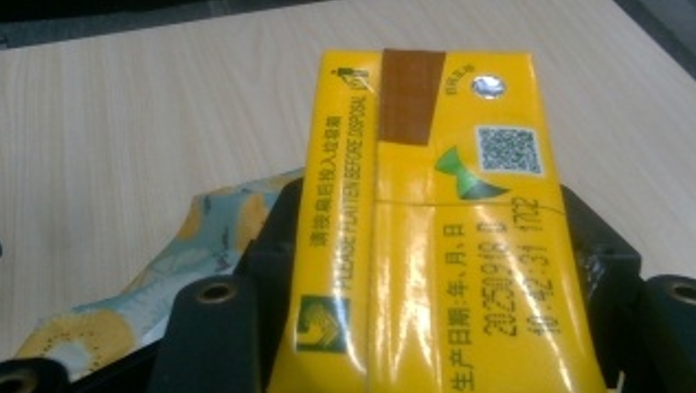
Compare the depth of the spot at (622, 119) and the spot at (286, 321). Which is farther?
spot at (622, 119)
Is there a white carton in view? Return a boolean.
False
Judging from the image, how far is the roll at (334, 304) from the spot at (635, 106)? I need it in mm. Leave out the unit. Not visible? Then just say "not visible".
not visible
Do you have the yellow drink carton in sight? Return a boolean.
True
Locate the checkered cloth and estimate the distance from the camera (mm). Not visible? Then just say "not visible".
not visible
